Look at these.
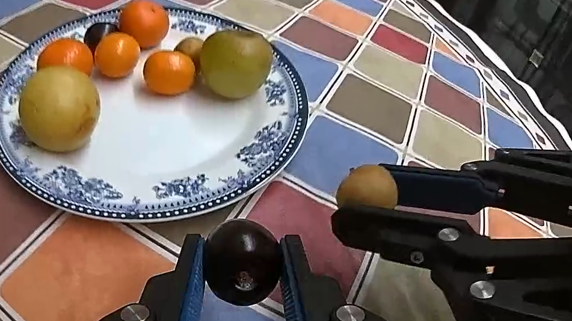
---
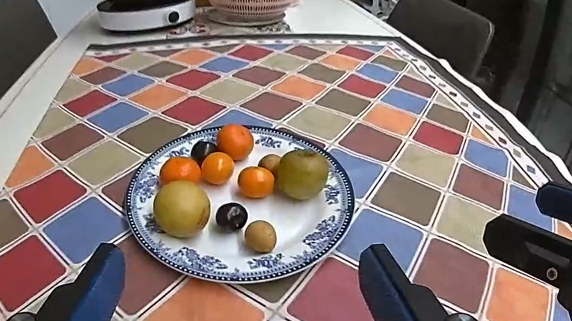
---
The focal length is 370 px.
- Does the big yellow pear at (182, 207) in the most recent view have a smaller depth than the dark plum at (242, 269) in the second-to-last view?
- Nope.
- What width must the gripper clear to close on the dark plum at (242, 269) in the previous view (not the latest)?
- 2.4 centimeters.
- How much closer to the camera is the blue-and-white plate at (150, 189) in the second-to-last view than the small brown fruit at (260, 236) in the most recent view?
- 10.8 centimeters.
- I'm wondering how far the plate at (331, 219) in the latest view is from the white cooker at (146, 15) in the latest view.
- 64.2 centimeters.
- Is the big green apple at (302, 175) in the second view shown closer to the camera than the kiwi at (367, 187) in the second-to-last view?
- Nope.
